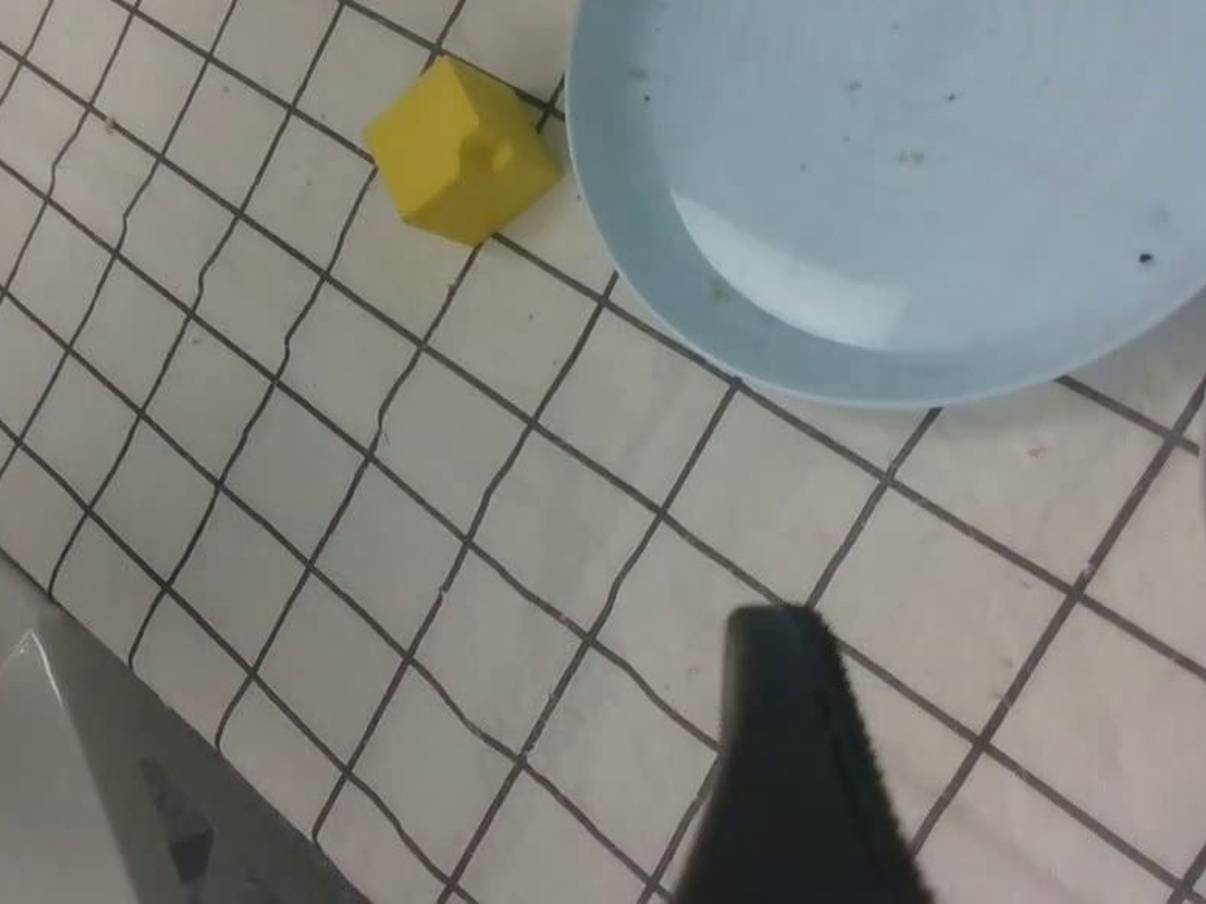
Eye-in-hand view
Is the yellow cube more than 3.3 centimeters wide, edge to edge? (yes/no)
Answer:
Yes.
